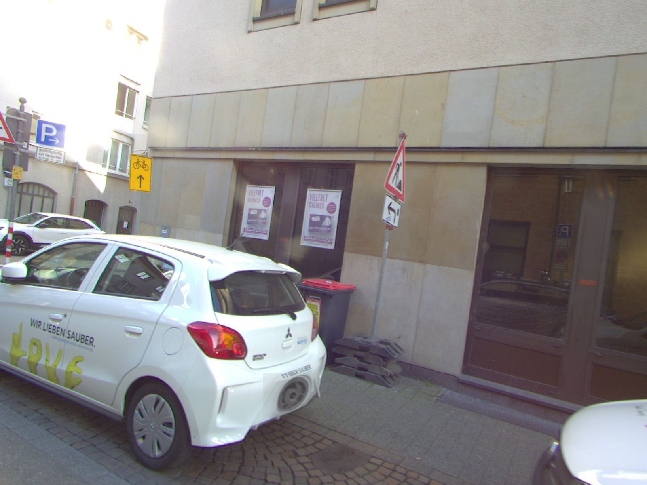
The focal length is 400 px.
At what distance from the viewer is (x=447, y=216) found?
5.05 meters

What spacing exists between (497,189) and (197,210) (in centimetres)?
513

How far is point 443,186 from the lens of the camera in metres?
5.12

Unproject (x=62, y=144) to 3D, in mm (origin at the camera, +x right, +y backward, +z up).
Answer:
(-4601, -7333, 1669)

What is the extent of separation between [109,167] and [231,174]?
52.4 ft

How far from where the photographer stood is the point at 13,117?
16299mm

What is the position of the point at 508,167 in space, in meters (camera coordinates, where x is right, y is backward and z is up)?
(2.27, -4.80, 0.89)

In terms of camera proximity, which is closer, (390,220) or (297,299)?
(297,299)

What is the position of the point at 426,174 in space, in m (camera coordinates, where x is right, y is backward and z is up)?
(1.36, -5.22, 0.86)

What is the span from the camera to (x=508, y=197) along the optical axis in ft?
15.8

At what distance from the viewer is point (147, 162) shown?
7.74 m

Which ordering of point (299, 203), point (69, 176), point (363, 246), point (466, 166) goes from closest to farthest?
point (466, 166), point (363, 246), point (299, 203), point (69, 176)

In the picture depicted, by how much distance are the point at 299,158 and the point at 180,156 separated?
9.10 ft

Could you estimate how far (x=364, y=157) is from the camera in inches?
223

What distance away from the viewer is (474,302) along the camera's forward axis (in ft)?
16.0

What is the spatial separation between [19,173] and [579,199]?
18.9m

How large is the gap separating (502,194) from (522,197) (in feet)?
0.82

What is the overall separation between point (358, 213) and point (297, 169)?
4.58 ft

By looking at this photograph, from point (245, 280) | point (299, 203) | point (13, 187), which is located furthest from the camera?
point (13, 187)

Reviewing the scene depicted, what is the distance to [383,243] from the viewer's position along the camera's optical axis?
17.8ft

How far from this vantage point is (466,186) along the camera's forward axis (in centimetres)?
497

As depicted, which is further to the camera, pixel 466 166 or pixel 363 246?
pixel 363 246

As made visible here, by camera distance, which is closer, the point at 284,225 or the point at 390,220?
the point at 390,220
